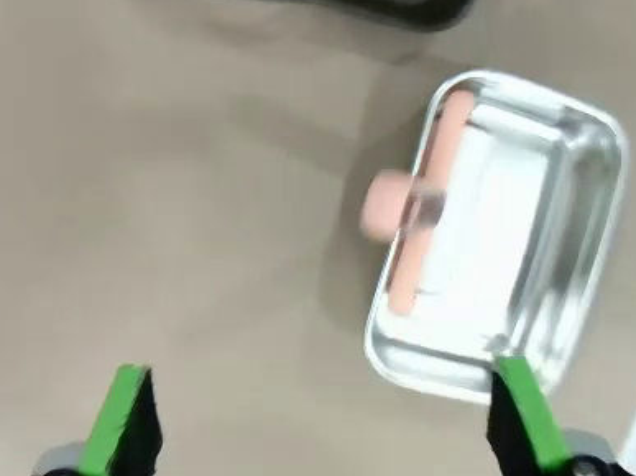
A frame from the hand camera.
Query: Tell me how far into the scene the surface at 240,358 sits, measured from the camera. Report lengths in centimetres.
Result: Approximately 39.2 cm.
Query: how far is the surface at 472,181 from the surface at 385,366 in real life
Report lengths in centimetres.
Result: Approximately 13.2 cm.
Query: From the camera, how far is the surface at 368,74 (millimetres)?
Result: Approximately 364 mm.
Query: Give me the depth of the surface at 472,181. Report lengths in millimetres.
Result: Approximately 377 mm.
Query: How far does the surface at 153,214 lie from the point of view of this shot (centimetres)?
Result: Approximately 37.4 cm.
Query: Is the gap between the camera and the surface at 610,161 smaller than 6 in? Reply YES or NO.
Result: NO.
